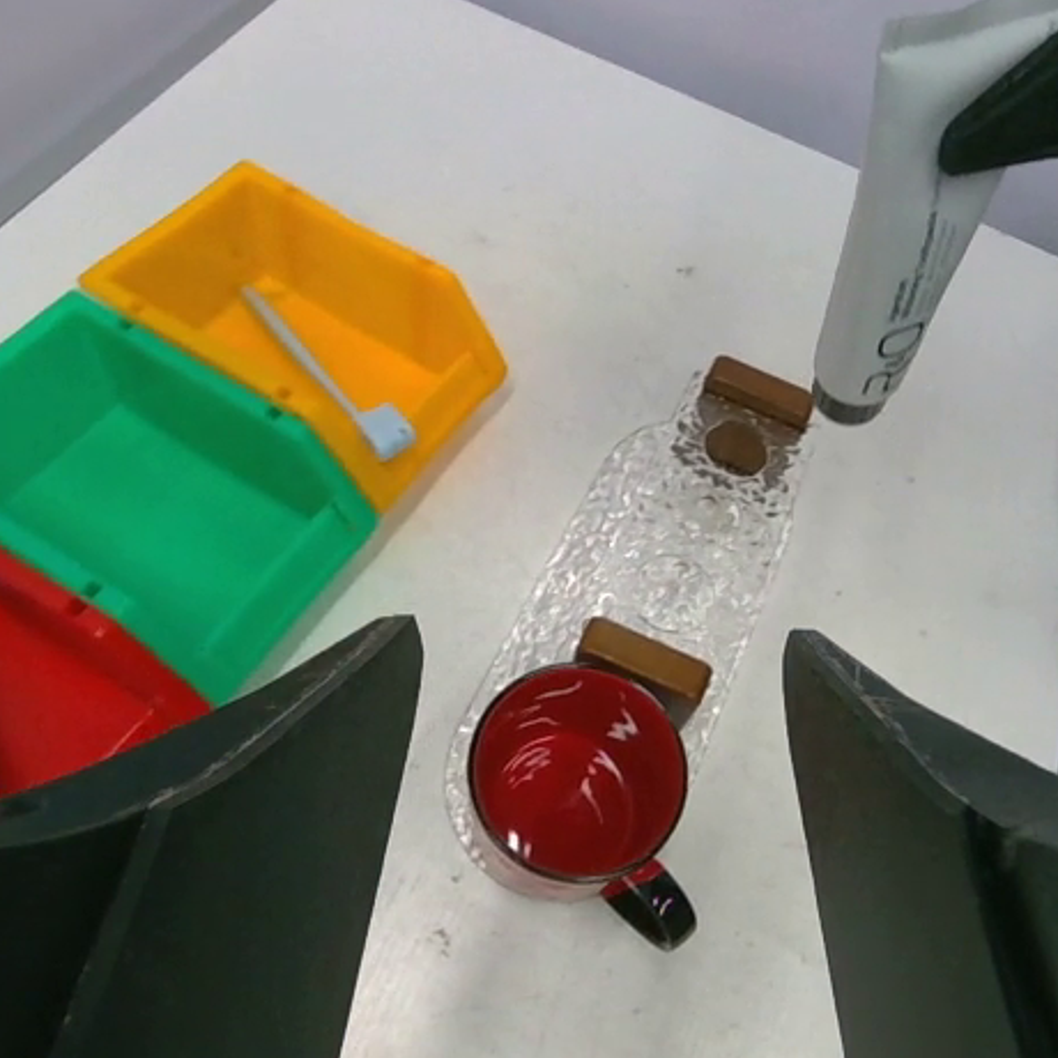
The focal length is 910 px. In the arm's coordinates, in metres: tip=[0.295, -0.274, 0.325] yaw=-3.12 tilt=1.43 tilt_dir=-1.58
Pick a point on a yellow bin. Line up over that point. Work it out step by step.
Yellow bin: pixel (385, 318)
Where the gripper would land: (504, 922)
Offset right in the picture ≈ -0.098 m
Offset up in the picture ≈ 0.321 m
Picture right, in the arm's axes = (cos(yaw), sin(yaw)) = (cos(-3.12), sin(-3.12)) = (-1.000, -0.022)
Picture up, in the arm's axes = (-sin(yaw), cos(yaw)) = (0.022, -1.000)
Move = offset right * picture right + offset up * picture up = -0.098 * (-1.000, -0.022) + 0.321 * (0.022, -1.000) = (0.105, -0.319) m
Goal = tip + move = (0.295, -0.274) + (0.105, -0.319) = (0.400, -0.593) m
Length of the move = sqrt(0.105^2 + (-0.319)^2) = 0.336 m
Lined up to begin with (within 0.02 m)? 0.336 >= 0.02, so no
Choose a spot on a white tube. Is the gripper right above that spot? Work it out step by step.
White tube: pixel (916, 215)
Where the gripper would land: (504, 922)
Offset right in the picture ≈ 0.078 m
Offset up in the picture ≈ 0.125 m
Picture right, in the arm's axes = (cos(yaw), sin(yaw)) = (cos(-3.12), sin(-3.12)) = (-1.000, -0.022)
Picture up, in the arm's axes = (-sin(yaw), cos(yaw)) = (0.022, -1.000)
Move = offset right * picture right + offset up * picture up = 0.078 * (-1.000, -0.022) + 0.125 * (0.022, -1.000) = (-0.075, -0.127) m
Goal = tip + move = (0.295, -0.274) + (-0.075, -0.127) = (0.220, -0.401) m
Length of the move = sqrt((-0.075)^2 + (-0.127)^2) = 0.147 m
Lined up (within 0.02 m)? 0.147 >= 0.02, so no
